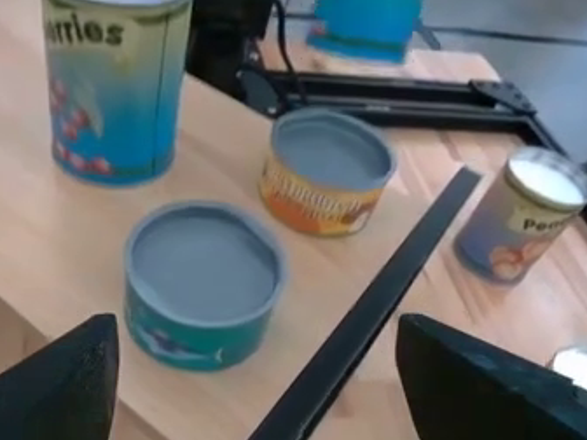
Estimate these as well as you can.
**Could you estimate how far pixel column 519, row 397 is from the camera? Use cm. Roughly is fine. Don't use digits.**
Eight centimetres.

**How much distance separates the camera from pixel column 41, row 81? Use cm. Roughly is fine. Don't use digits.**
Thirty-three centimetres.

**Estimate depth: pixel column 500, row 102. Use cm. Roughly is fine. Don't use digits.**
Seventy-two centimetres.

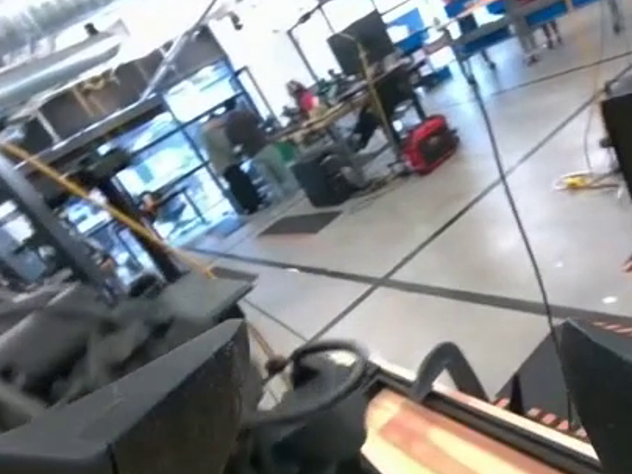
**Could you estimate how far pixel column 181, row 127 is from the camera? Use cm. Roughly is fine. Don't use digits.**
Five hundred sixty-three centimetres.

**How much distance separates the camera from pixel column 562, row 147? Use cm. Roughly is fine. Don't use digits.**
Three hundred forty-nine centimetres.

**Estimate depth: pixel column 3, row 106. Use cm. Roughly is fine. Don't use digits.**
Five hundred twenty-nine centimetres.

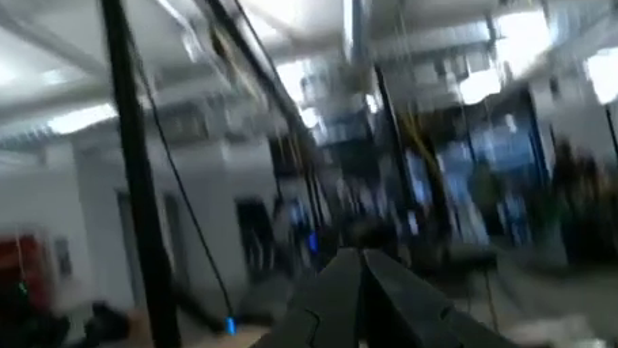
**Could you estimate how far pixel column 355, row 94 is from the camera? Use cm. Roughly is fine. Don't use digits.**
Four hundred sixty-six centimetres.

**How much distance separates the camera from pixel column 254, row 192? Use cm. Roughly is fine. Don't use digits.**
Four hundred ninety-two centimetres.

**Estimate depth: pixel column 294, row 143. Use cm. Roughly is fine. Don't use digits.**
Four hundred eighty-five centimetres.

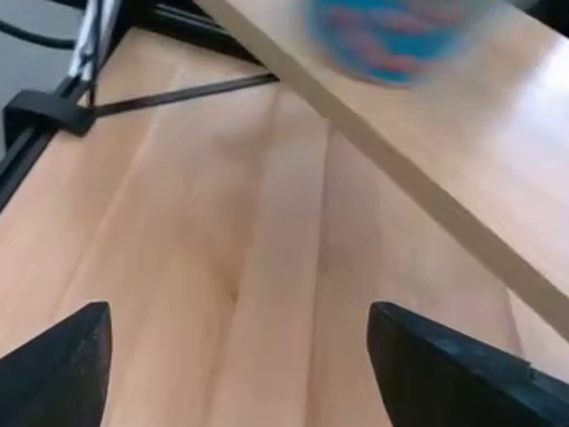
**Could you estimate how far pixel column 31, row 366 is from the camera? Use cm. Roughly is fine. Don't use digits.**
Seven centimetres.

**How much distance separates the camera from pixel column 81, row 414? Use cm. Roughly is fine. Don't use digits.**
Eight centimetres.

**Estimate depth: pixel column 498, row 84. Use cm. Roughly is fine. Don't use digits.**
Twenty-six centimetres.

